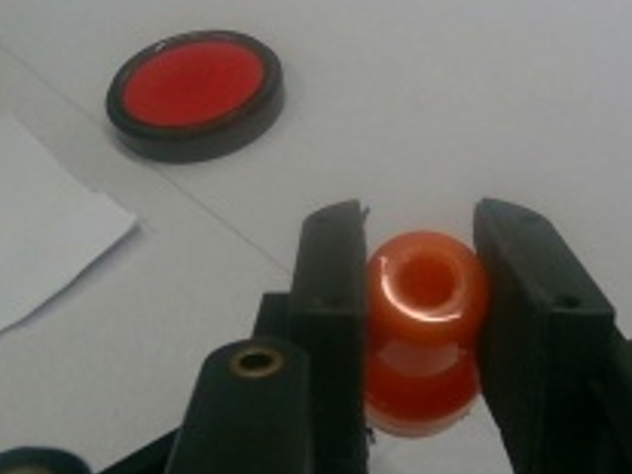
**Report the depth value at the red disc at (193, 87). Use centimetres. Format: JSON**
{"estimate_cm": 26.0}

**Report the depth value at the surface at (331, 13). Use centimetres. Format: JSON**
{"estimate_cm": 30.6}

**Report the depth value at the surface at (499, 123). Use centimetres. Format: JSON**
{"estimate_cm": 24.1}

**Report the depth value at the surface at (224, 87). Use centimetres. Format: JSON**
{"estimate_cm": 25.7}

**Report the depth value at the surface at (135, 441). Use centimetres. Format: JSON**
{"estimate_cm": 18.0}

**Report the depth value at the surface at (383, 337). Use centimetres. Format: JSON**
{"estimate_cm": 9.0}

